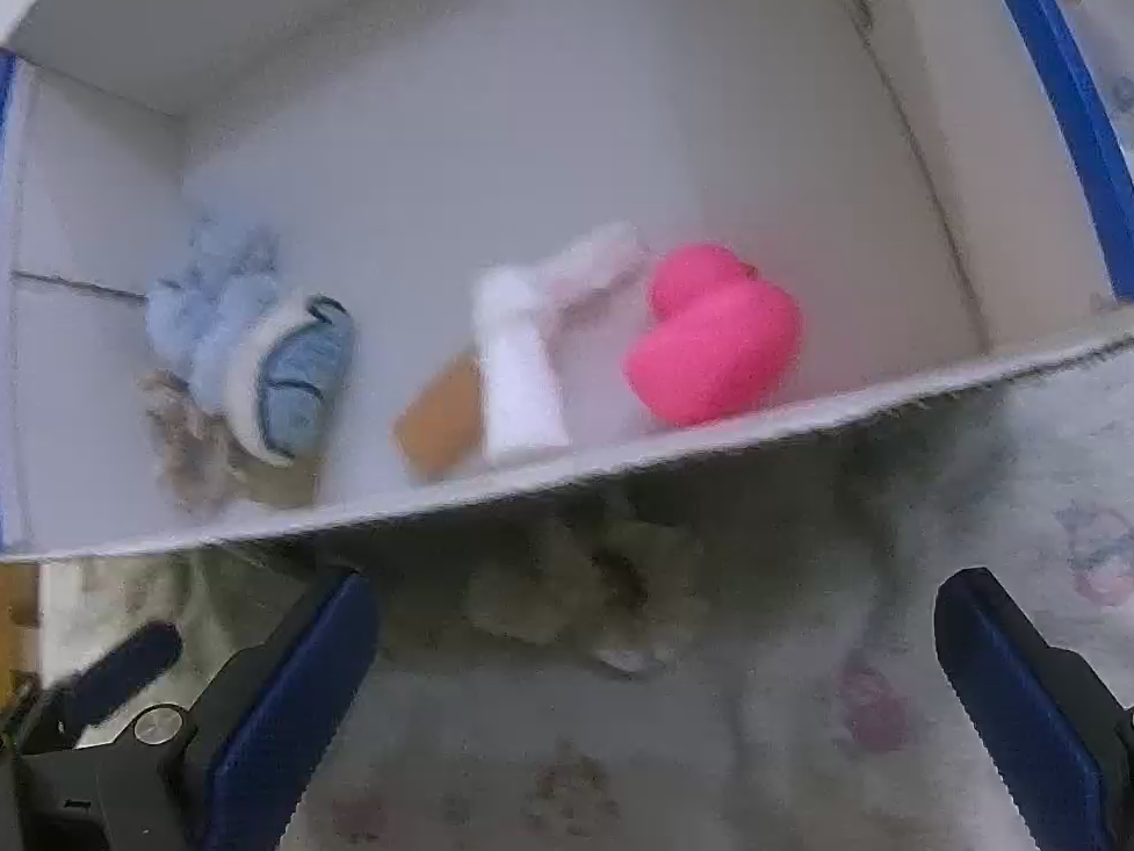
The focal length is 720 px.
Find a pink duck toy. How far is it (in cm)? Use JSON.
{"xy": [721, 340], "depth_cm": 17.3}
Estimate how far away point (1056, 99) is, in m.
0.084
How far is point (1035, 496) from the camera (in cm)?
16.5
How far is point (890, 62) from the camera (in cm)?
19.2
